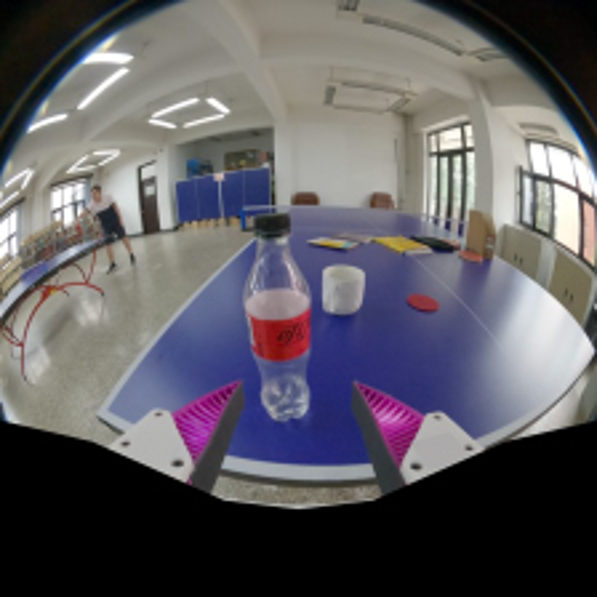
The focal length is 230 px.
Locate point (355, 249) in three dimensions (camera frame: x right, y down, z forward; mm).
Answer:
(255, -218, 1011)

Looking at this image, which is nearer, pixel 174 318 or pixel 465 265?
pixel 174 318

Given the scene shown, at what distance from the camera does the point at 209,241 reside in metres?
5.02

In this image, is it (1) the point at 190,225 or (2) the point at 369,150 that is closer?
(2) the point at 369,150

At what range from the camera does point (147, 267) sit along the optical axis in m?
3.58

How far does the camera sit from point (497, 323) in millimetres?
430

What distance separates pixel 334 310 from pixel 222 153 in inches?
371.37

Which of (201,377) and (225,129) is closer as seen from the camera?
(201,377)

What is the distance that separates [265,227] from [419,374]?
32.2 cm

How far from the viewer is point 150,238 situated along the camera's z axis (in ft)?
20.44

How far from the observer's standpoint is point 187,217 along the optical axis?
6425 mm

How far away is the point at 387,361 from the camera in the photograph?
0.36m

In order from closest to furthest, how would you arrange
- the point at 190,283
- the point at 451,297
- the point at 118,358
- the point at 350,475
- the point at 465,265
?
the point at 350,475, the point at 451,297, the point at 465,265, the point at 118,358, the point at 190,283

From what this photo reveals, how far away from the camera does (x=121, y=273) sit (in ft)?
11.26

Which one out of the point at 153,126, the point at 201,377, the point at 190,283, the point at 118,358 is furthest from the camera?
the point at 153,126

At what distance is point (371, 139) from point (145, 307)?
669.5cm

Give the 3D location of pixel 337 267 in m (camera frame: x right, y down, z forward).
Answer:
(0.088, -0.069, 0.529)

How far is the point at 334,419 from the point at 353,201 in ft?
22.12

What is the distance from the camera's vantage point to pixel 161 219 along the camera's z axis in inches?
257.87

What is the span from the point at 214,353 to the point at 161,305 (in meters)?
2.42

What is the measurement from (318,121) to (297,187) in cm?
214.9

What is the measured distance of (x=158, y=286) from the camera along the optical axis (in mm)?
2833

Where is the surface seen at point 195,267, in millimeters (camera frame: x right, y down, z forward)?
(-1625, -472, 3415)
